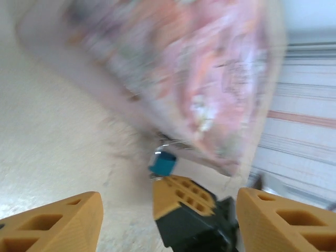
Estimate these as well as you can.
Operator: Is the padlock at (x=161, y=162) left or right of the gripper, and by how much? Measure in cm. Leave out the unit. Use signs: + is right.
Robot: -0.6
Operator: How far forward along the tool axis does the padlock at (x=161, y=162) sit relative to the gripper's fingertips? Measure in cm. Leave out the unit.
Robot: 9.8
